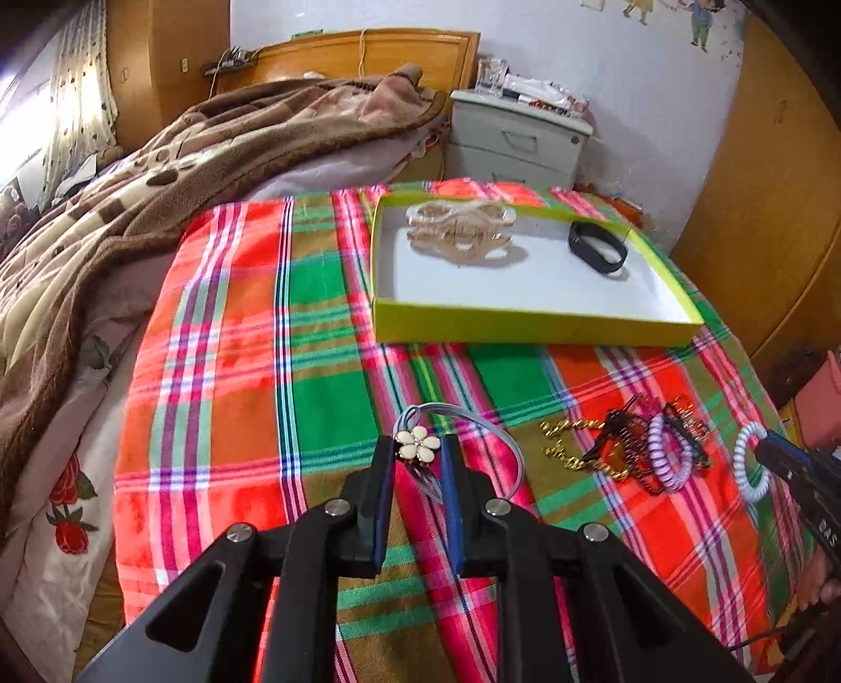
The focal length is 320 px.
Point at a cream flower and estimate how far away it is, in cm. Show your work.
Pixel: (419, 446)
Endpoints: (396, 435), (432, 451)
Apparent size = sqrt((432 - 396)^2 + (451 - 435)^2) = 39 px
True size ≈ 1.6 cm
Depth = focal length * true size / apparent size = 320 * 1.6 / 39 = 13.1 cm
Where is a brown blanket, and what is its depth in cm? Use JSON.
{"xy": [167, 197], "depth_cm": 31.9}
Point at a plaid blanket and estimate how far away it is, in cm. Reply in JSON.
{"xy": [264, 387], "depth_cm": 17.3}
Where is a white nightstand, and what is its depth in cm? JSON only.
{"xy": [498, 138], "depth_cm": 73.2}
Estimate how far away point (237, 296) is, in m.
0.215
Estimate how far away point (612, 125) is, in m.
0.841
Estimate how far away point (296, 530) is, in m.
0.064
